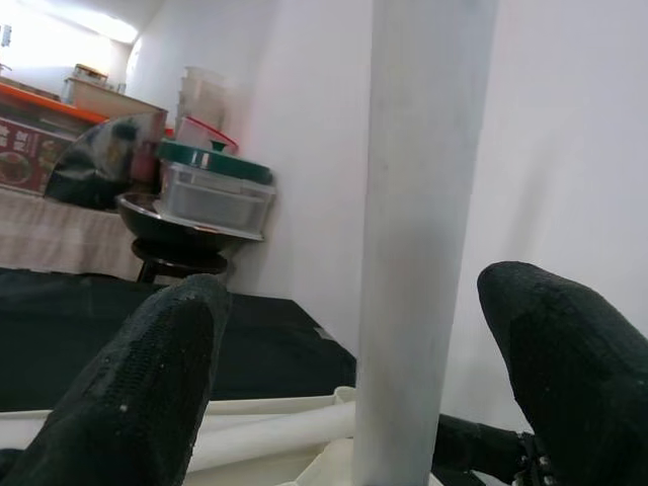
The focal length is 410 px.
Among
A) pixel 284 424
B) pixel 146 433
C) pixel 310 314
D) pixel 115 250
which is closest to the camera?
pixel 146 433

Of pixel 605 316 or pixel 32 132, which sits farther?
pixel 32 132

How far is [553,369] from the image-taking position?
0.072 meters

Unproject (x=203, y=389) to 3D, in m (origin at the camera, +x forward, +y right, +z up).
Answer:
(0.083, -0.025, -0.029)

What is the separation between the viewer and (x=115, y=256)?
1262 millimetres

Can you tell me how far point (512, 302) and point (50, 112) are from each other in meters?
1.351

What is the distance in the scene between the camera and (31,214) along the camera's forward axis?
1138 millimetres

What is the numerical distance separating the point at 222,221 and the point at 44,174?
550 mm

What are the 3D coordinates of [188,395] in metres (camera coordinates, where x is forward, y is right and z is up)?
(0.075, -0.025, -0.028)

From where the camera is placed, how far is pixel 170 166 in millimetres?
1005

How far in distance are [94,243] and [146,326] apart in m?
1.332

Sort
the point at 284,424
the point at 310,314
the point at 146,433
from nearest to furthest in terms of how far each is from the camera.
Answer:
1. the point at 146,433
2. the point at 284,424
3. the point at 310,314

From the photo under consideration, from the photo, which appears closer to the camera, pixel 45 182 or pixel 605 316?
pixel 605 316

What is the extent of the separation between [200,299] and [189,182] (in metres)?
0.963

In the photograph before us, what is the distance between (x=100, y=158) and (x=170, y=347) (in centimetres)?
131.2

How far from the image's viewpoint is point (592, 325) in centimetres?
6.8

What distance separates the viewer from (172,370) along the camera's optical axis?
0.069 m

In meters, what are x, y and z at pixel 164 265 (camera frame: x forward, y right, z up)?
(1.049, -0.415, -0.058)

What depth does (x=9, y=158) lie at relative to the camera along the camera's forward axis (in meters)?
1.099

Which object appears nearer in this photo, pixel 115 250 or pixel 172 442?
pixel 172 442

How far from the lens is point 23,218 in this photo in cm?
113.2

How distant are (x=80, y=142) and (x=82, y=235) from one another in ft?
0.878

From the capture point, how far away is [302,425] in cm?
44.8
